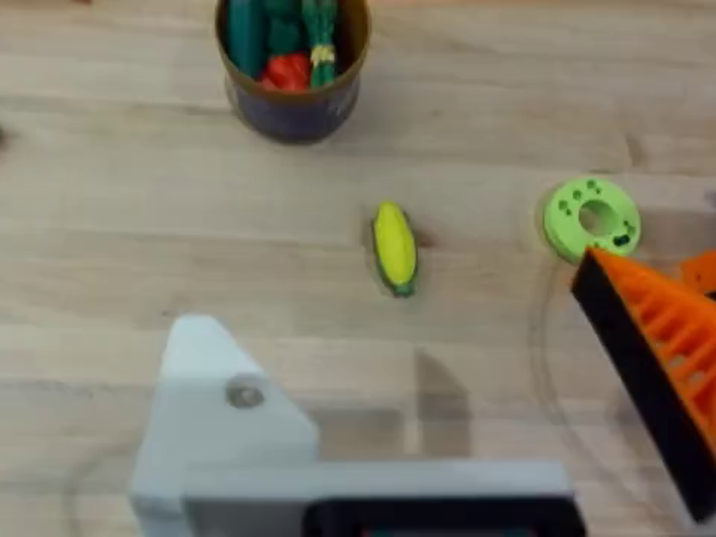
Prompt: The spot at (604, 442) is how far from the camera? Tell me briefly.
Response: Depth: 509 millimetres.

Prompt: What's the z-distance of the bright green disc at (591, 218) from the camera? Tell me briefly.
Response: The depth is 598 millimetres.

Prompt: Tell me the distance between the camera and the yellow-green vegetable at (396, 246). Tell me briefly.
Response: Roughly 508 millimetres from the viewpoint.

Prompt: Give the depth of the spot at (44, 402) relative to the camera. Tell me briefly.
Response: Close to 457 millimetres.

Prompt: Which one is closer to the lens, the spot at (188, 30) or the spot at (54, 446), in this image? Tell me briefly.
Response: It's the spot at (54, 446).

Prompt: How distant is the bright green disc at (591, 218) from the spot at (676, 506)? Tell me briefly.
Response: Roughly 282 millimetres in a straight line.

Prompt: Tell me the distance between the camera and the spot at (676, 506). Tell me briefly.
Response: Around 492 millimetres.

